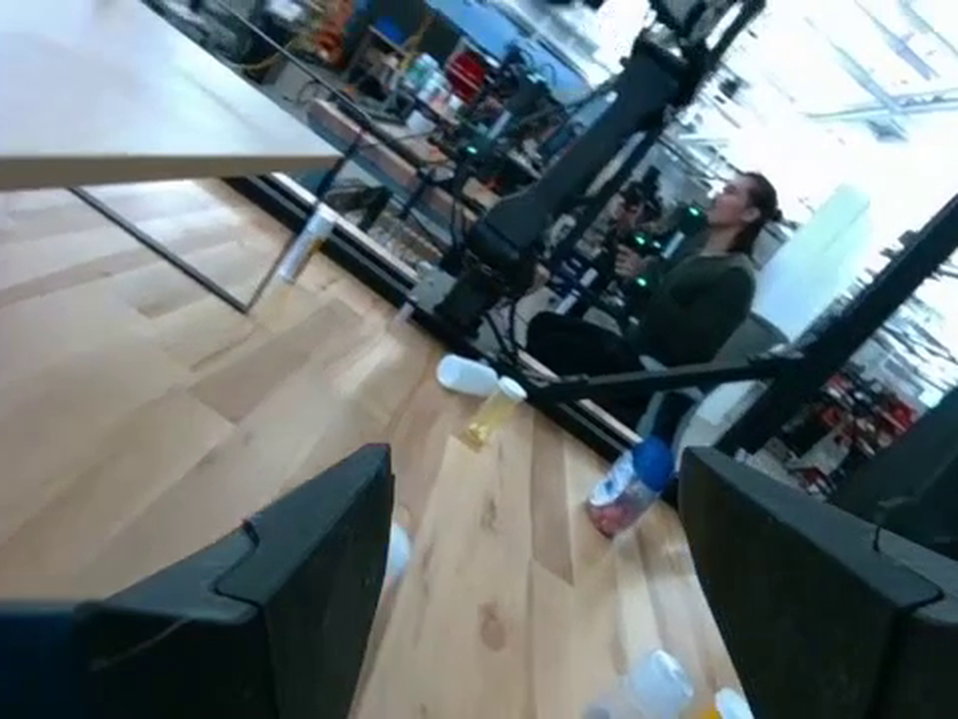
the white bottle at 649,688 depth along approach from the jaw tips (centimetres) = 17.6
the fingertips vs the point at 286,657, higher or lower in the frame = higher
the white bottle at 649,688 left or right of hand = right
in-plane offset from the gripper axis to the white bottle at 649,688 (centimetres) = 7.7 right; 23.3 down
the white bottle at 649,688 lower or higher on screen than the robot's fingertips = lower
